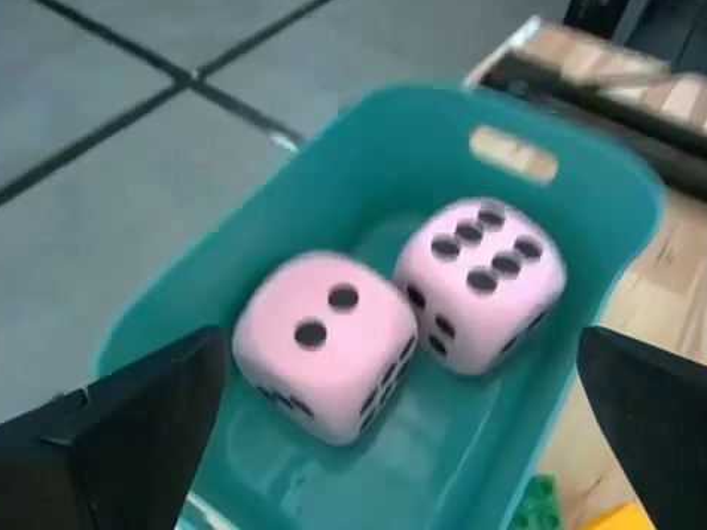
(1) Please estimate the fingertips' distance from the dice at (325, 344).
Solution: 0.140 m
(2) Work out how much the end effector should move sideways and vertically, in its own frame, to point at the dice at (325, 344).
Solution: 0.031 m left; 0.065 m down
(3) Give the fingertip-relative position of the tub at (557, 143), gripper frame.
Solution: 0.108 m right; 0.025 m up; 0.209 m forward
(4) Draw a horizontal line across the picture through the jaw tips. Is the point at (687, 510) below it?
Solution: yes
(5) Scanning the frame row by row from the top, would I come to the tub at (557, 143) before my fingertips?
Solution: yes
